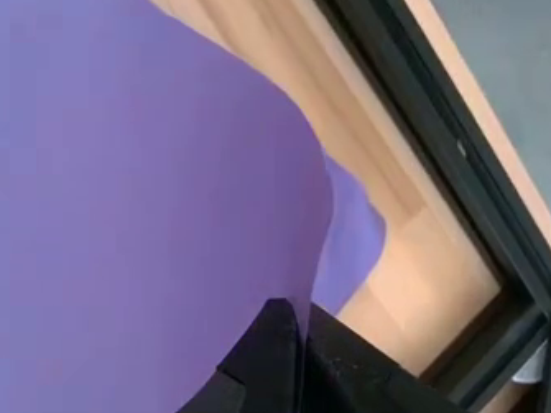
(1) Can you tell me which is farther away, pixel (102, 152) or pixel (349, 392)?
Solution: pixel (102, 152)
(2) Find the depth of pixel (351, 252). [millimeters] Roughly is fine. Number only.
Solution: 228
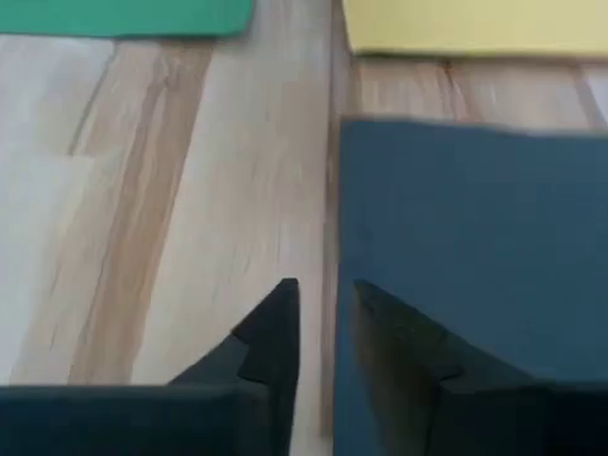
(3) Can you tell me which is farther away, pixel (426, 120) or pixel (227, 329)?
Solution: pixel (426, 120)
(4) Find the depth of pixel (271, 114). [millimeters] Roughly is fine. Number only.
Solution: 220
